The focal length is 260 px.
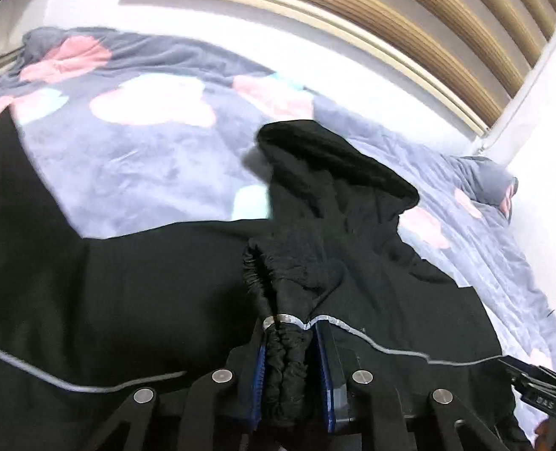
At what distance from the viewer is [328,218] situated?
0.286 meters

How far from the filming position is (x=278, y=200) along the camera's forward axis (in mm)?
296

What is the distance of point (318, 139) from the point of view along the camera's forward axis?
335mm

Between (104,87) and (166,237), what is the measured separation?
0.427 m

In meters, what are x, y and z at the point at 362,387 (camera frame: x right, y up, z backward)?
(0.024, -0.046, -0.063)

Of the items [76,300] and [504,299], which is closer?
[76,300]

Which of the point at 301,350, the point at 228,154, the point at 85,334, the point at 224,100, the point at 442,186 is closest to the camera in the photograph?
the point at 301,350

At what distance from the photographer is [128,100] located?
0.370 m

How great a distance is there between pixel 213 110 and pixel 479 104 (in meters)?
0.936

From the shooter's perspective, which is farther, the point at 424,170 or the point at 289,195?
the point at 424,170

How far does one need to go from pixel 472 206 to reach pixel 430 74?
1.462 feet

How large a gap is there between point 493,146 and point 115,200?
1.103m

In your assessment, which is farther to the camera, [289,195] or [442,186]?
[442,186]

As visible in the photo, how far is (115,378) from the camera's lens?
0.113m

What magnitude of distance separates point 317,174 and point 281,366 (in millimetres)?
281

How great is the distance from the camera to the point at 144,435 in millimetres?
43

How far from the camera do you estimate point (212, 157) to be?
33.7 cm

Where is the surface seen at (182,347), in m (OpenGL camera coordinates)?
(-0.061, -0.074, -0.145)

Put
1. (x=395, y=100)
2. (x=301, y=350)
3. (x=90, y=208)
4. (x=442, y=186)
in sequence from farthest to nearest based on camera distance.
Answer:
(x=395, y=100), (x=442, y=186), (x=90, y=208), (x=301, y=350)

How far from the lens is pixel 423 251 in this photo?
36.2 cm

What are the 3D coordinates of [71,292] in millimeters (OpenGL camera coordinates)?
(-141, -40, -135)

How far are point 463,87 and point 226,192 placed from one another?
91.4cm

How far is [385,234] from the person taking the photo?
0.306m
